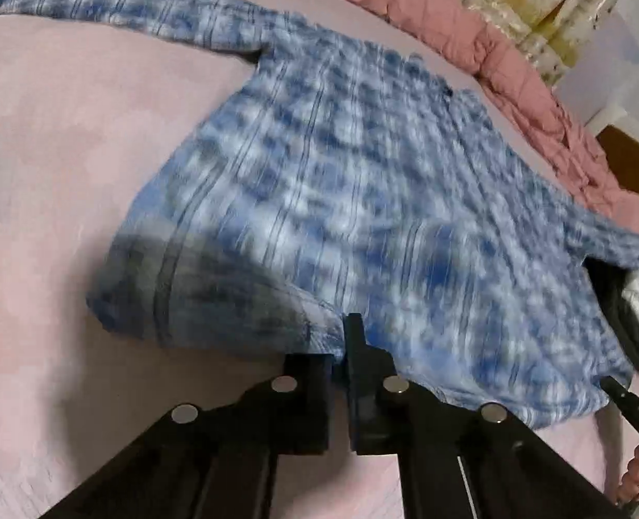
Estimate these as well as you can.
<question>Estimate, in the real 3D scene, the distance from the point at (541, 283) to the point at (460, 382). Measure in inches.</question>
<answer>~9.2 inches</answer>
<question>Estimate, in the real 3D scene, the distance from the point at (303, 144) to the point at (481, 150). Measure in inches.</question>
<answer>~14.8 inches</answer>
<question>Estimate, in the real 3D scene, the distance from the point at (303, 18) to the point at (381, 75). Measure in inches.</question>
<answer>~6.0 inches</answer>
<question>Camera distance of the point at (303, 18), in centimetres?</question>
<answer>~38.4 centimetres</answer>
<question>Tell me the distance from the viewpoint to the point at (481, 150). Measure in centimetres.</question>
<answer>~46.1 centimetres</answer>
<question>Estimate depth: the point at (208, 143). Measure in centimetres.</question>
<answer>~17.2 centimetres</answer>
